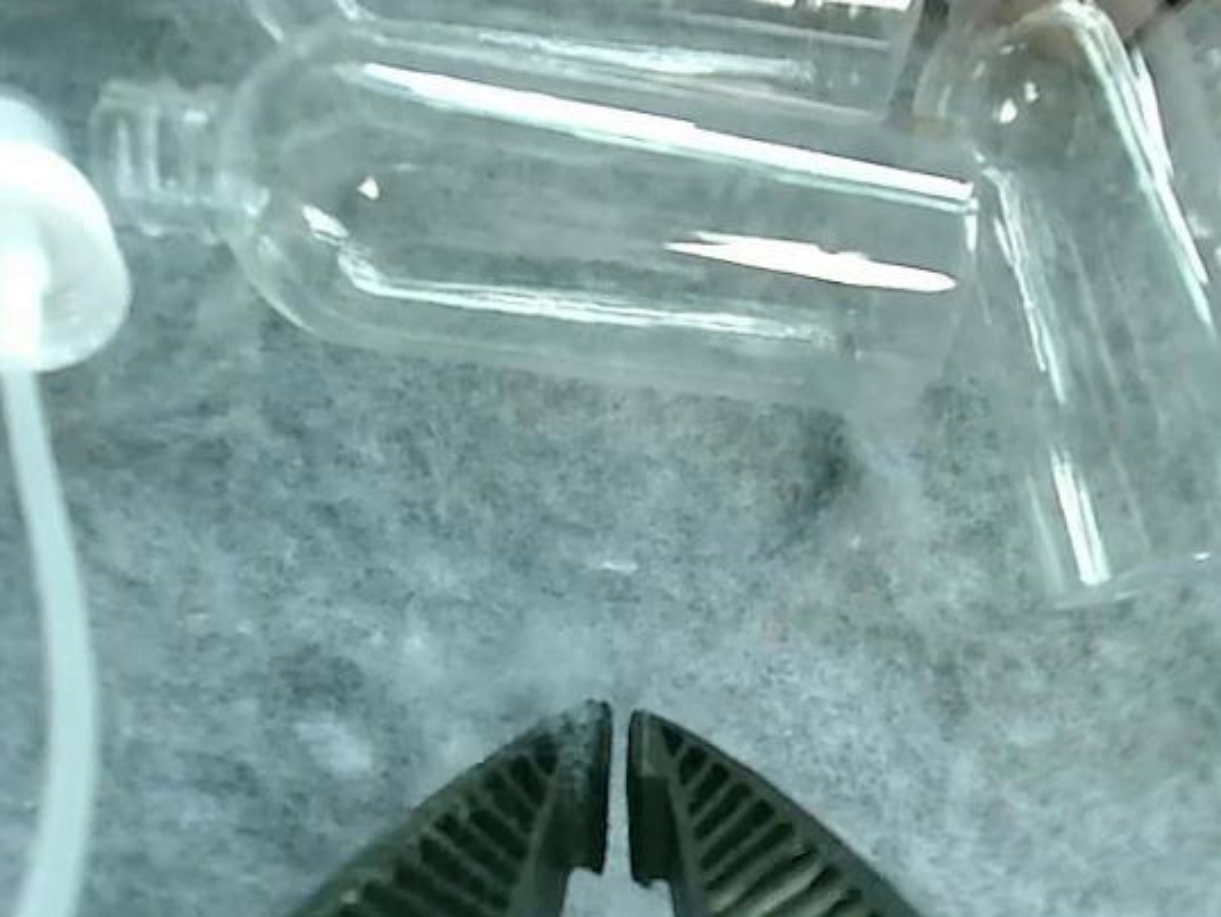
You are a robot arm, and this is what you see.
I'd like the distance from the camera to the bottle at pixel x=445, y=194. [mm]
I'd estimate 160 millimetres.
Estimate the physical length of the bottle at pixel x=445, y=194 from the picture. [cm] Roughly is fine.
Around 14 centimetres long.
